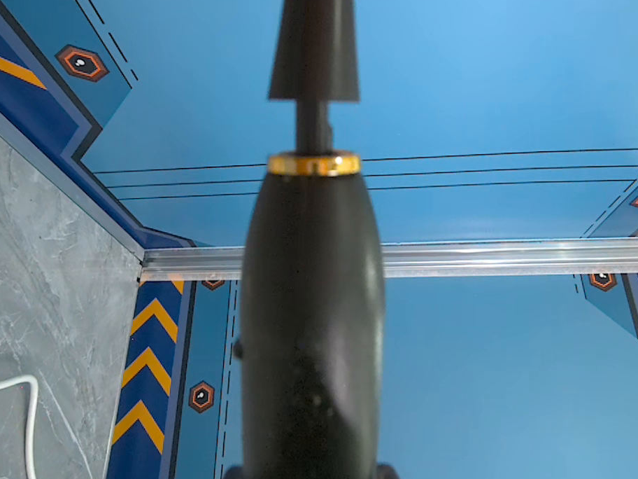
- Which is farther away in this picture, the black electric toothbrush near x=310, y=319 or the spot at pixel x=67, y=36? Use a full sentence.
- Comparing the spot at pixel x=67, y=36 and the black electric toothbrush near x=310, y=319, the more distant object is the spot at pixel x=67, y=36.
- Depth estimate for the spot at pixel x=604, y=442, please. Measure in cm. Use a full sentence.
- Along the camera's viewing axis, the spot at pixel x=604, y=442 is 71.4 centimetres out.
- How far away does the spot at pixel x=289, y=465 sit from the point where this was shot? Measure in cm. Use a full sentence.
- The distance from the camera to the spot at pixel x=289, y=465 is 7.1 centimetres.
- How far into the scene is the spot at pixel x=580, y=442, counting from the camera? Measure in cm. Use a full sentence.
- The estimated depth of the spot at pixel x=580, y=442 from the camera is 71.7 centimetres.
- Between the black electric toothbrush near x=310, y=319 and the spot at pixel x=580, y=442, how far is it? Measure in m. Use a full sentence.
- The real-world distance between the spot at pixel x=580, y=442 and the black electric toothbrush near x=310, y=319 is approximately 0.805 metres.
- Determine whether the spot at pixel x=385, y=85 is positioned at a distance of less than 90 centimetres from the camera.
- yes
